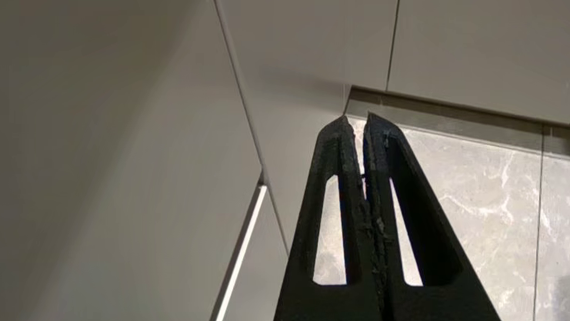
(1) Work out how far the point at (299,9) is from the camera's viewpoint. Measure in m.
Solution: 0.44 m
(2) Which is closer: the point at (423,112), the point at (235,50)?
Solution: the point at (235,50)
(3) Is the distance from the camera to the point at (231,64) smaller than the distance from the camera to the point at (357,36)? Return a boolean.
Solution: true
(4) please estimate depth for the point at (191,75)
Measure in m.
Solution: 0.27 m
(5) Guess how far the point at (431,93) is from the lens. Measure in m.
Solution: 0.89 m
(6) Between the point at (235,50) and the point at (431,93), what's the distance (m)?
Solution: 0.64 m
